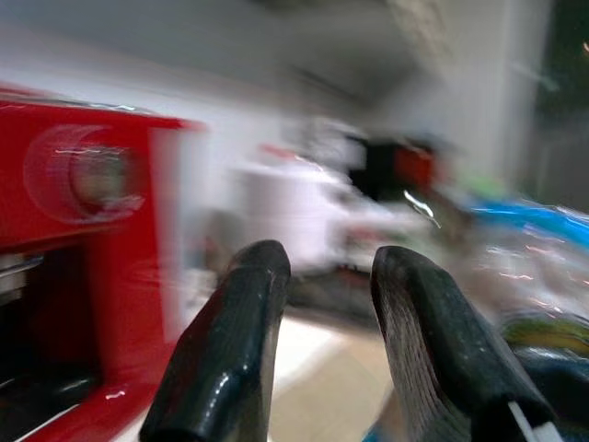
**From the spot at pixel <105, 180>, how far is the spot at pixel <146, 147>? Give it in millimeters. A rough figure will do. Write numbers in words.**
Forty-nine millimetres.

**Say the depth of the spot at pixel <89, 171>. Give it in millimeters. A rough figure will do. Write numbers in words.**
Two hundred sixty-eight millimetres.

**camera to the spot at pixel <146, 147> distance pls
Give it in millimeters. A rough figure will do. Write numbers in words.**
Three hundred fourteen millimetres.

**Would the spot at pixel <271, 122> be more than 500 millimetres from the camera in this shot? Yes or no?**
Yes.

